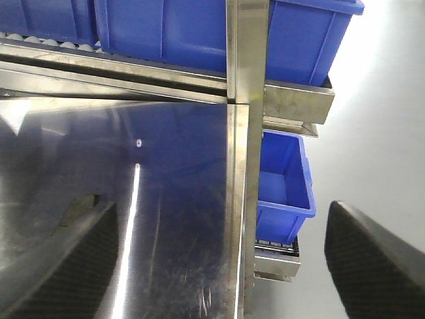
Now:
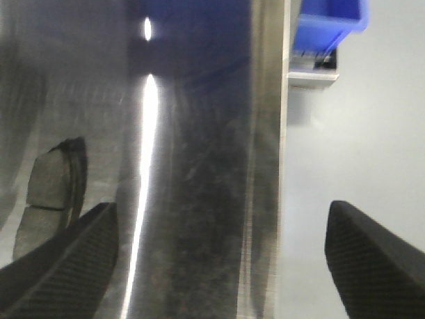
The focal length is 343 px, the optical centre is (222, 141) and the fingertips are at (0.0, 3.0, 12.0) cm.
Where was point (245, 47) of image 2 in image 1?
[220, 153]
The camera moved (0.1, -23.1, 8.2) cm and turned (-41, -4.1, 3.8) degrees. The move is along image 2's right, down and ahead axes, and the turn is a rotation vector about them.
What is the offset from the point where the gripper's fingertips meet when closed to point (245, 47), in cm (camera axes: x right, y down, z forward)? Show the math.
Same point in image 1: (220, 153)
Lens distortion: small
Corrected for the turn = (220, 153) rotated by (41, 4.1, -3.8) degrees = (240, -138)
Parallax in y = -138 − 47 = -185 px
Pixels from centre = -138 − 141 = -279 px
Depth = (focal length × move down − pixels from centre × move ahead) / parallax = (343 × (-23.1) − (-279) × 8.2) / (-185) = (-7923.3 − (-2287.8)) / (-185) = -5635.5 / (-185) = 30.5 cm
Right of the camera = (x − centre x) × depth / focal length = (245 − 222) × 30.5 / 343 = 2.0 cm
Down from the camera = (y − centre y) × depth / focal length = (47 − 141) × 30.5 / 343 = -8.4 cm
Offset = (right, down, depth) − fingertips = (2.0, -8.4, 30.5) − (0.0, 3.0, 12.0) = (2.0, -11.4, 18.5) cm
Between the fingers? no
